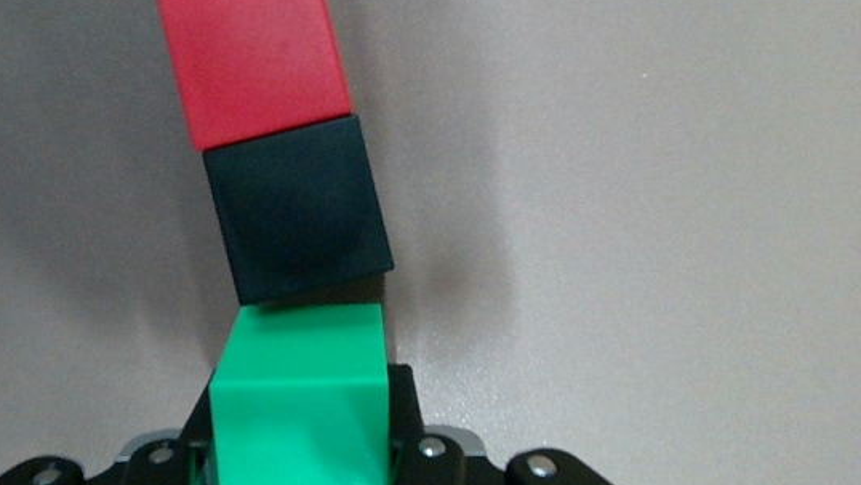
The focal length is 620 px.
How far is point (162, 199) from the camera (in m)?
0.170
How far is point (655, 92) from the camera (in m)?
0.171
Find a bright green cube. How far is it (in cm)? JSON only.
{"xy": [301, 378], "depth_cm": 12.0}
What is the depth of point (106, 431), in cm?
17.3
